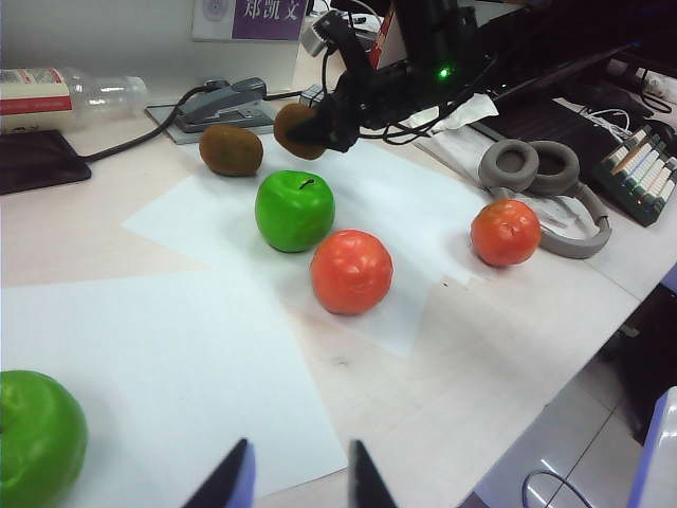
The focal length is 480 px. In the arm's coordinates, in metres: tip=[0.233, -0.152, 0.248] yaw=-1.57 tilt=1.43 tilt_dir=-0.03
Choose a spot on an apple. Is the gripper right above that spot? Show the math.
Apple: pixel (294, 200)
Spot straight below the gripper: below the picture
Error right in the picture ~ -0.015 m
Error up in the picture ~ 0.338 m
Picture right, in the arm's axes = (cos(yaw), sin(yaw)) = (cos(-1.57), sin(-1.57)) = (0.001, -1.000)
Picture up, in the arm's axes = (-sin(yaw), cos(yaw)) = (1.000, 0.001)
Move = error right * picture right + error up * picture up = -0.015 * (0.001, -1.000) + 0.338 * (1.000, 0.001) = (0.338, 0.015) m
Goal = tip + move = (0.233, -0.152) + (0.338, 0.015) = (0.571, -0.137) m
Length of the move = sqrt(0.338**2 + 0.015**2) = 0.338 m
Lined up (within 0.02 m)? 0.338 >= 0.02, so no
